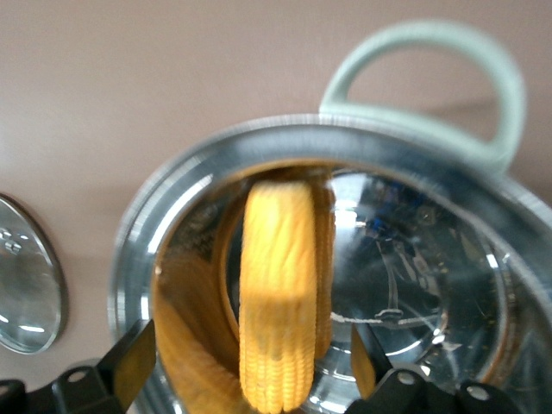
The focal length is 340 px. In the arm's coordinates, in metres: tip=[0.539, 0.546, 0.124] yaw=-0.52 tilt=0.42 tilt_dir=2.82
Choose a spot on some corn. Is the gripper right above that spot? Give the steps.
Corn: pixel (279, 250)
Going straight down, the gripper lands at: (275, 308)
Offset right in the picture ~ 0.001 m
Offset up in the picture ~ 0.033 m
Picture right, in the arm's axes = (cos(yaw), sin(yaw)) = (cos(-0.52), sin(-0.52)) = (0.868, -0.497)
Picture up, in the arm's axes = (-sin(yaw), cos(yaw)) = (0.497, 0.868)
Move = offset right * picture right + offset up * picture up = 0.001 * (0.868, -0.497) + 0.033 * (0.497, 0.868) = (0.017, 0.028) m
Goal = tip + move = (0.539, 0.546) + (0.017, 0.028) = (0.556, 0.574) m
Distance to move = sqrt(0.017**2 + 0.028**2) = 0.033 m
Lined up (within 0.02 m)? 0.033 >= 0.02, so no
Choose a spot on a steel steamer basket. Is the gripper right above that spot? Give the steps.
Steel steamer basket: pixel (443, 241)
Going straight down, the gripper lands at: (275, 308)
Offset right in the picture ~ 0.088 m
Offset up in the picture ~ 0.020 m
Picture right, in the arm's axes = (cos(yaw), sin(yaw)) = (cos(-0.52), sin(-0.52)) = (0.868, -0.497)
Picture up, in the arm's axes = (-sin(yaw), cos(yaw)) = (0.497, 0.868)
Move = offset right * picture right + offset up * picture up = 0.088 * (0.868, -0.497) + 0.020 * (0.497, 0.868) = (0.086, -0.026) m
Goal = tip + move = (0.539, 0.546) + (0.086, -0.026) = (0.625, 0.520) m
Distance to move = sqrt(0.086**2 + (-0.026)**2) = 0.090 m
Lined up (within 0.02 m)? 0.090 >= 0.02, so no
